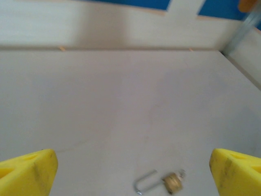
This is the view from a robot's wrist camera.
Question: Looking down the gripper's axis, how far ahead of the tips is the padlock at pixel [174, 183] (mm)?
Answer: 119 mm from the fingertips.

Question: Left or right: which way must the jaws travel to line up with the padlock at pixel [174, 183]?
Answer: My answer: right.

